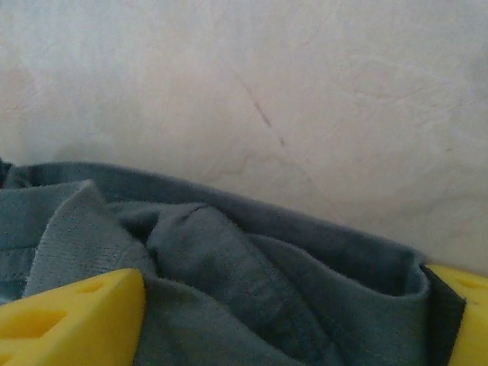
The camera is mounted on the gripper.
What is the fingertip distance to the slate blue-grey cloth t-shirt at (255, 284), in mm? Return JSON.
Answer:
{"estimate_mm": 7}
